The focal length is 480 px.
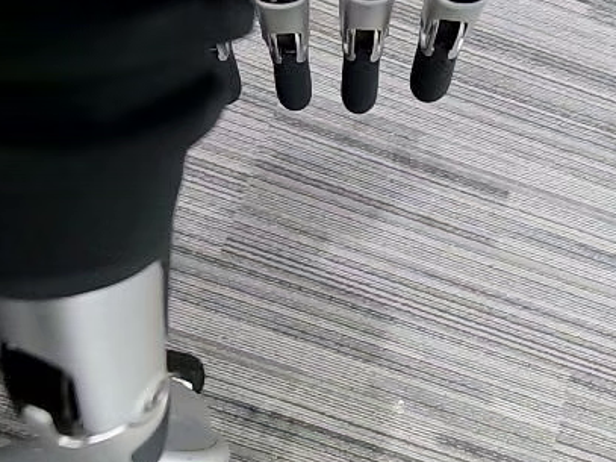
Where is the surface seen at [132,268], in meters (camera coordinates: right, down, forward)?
(-0.027, 0.006, 0.074)

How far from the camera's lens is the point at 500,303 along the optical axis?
584 millimetres

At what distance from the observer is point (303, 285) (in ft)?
1.90

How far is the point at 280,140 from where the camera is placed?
0.61m

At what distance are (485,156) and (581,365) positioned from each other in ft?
0.93

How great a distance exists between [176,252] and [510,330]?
41.7 centimetres

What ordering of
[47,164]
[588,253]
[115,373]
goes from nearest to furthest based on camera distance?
1. [47,164]
2. [115,373]
3. [588,253]

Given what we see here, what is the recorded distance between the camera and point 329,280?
0.58 metres

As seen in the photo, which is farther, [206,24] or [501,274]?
[501,274]

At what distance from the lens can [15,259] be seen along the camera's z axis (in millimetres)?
61

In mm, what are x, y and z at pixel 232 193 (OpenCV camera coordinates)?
(-94, -48, 598)

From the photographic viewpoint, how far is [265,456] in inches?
21.46

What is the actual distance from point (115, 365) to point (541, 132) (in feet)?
2.18

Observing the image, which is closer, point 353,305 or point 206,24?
point 206,24

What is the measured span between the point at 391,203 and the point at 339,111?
140 millimetres

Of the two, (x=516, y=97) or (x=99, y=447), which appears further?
(x=516, y=97)

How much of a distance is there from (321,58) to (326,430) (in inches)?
18.37

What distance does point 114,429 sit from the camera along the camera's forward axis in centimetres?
10.0

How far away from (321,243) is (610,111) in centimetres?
44.2

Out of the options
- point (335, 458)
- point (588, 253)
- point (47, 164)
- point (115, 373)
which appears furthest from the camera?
point (588, 253)

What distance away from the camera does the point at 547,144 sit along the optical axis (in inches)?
24.68

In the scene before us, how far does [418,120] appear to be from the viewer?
0.62m

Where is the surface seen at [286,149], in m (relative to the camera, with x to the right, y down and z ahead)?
(-0.027, -0.105, 0.611)
